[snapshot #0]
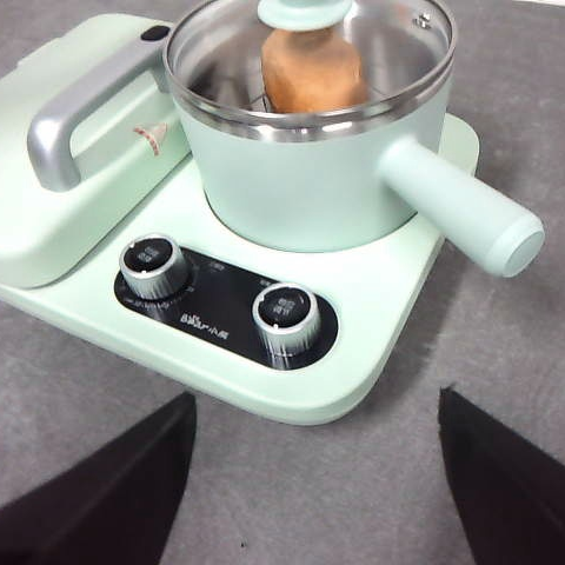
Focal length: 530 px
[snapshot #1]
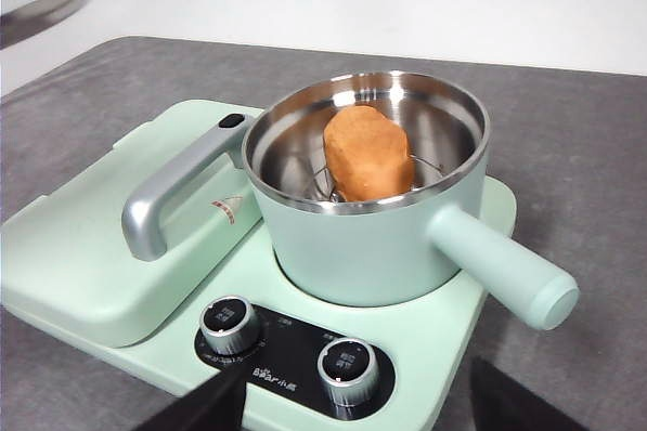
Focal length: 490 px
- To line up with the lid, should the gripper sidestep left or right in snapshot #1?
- Left
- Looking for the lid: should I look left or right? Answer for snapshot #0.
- Right
